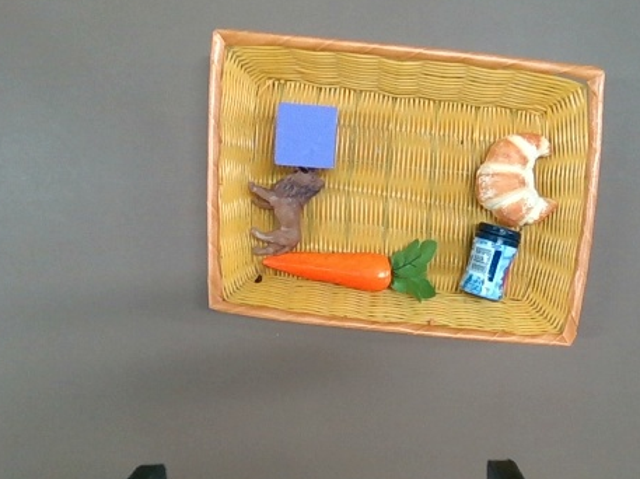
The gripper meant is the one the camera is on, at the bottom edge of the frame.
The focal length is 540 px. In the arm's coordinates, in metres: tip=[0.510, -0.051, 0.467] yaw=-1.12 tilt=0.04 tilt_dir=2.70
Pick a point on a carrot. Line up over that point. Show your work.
Carrot: at (367, 271)
Going straight down, the gripper lands at: (363, 272)
Gap right in the image: about 0.005 m
Gap up in the image: about 0.001 m
Image right, in the arm's axes = (cos(yaw), sin(yaw)) = (cos(-1.12), sin(-1.12)) = (0.436, -0.900)
Image up, in the arm's axes = (-sin(yaw), cos(yaw)) = (0.900, 0.436)
Move = gap right * image right + gap up * image up = 0.005 * (0.436, -0.900) + 0.001 * (0.900, 0.436) = (0.003, -0.004) m
New position = tip + move = (0.510, -0.051) + (0.003, -0.004) = (0.513, -0.055) m
Length of the move = sqrt(0.003^2 + (-0.004)^2) = 0.005 m
Already lined up (within 0.02 m)? 0.005 < 0.02, so yes
